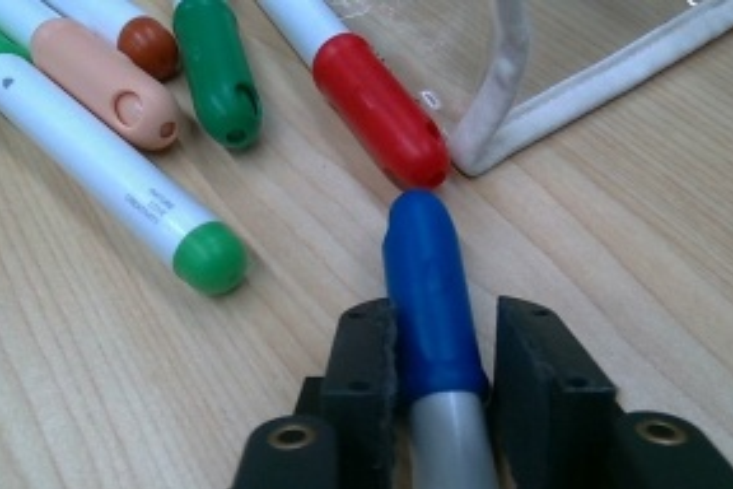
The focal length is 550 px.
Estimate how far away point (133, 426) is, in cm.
10.9
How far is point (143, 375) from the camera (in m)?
0.114
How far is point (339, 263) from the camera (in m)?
0.127
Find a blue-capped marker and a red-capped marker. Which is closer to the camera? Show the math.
Blue-capped marker: at (428, 306), depth ≈ 9.4 cm
Red-capped marker: at (375, 108), depth ≈ 13.3 cm
Depths: 9.4 < 13.3
Answer: blue-capped marker
